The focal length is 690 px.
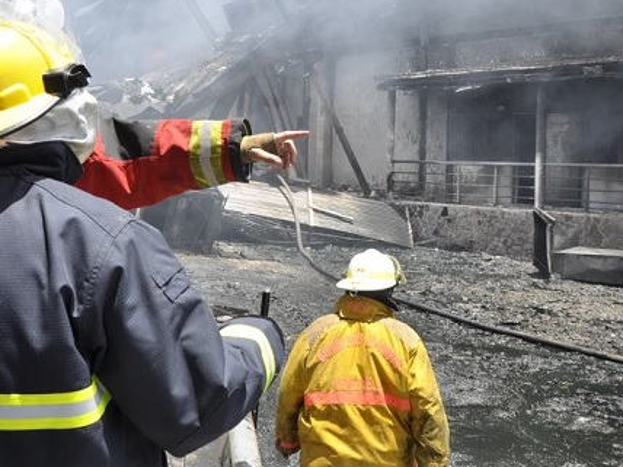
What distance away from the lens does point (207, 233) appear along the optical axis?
12101 millimetres

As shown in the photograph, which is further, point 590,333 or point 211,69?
point 211,69

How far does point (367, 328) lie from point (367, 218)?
12.2m

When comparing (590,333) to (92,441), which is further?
(590,333)

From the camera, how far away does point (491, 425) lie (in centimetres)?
492

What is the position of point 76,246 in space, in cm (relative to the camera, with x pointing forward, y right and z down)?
(100, -35, 2)

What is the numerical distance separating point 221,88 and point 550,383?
590 inches

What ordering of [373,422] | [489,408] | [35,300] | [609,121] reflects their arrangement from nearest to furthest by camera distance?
[35,300], [373,422], [489,408], [609,121]

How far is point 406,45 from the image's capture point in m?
19.3

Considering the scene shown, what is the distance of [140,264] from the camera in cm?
101

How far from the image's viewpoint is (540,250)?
448 inches

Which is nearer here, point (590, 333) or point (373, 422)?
point (373, 422)

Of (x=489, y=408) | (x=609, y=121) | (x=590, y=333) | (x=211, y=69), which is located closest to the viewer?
(x=489, y=408)

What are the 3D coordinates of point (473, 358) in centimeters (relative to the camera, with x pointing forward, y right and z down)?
(652, 150, 116)

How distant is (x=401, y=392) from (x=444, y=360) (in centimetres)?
407

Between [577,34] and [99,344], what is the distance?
1731 centimetres

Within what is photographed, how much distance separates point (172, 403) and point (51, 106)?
0.51 meters

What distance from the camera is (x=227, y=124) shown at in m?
1.99

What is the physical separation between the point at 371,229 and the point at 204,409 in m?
13.5

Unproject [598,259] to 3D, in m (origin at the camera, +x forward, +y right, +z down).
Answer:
(10.59, 4.29, 0.39)

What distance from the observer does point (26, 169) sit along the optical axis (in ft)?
3.56

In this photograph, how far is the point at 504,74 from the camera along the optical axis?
593 inches

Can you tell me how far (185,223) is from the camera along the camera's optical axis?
1204 cm
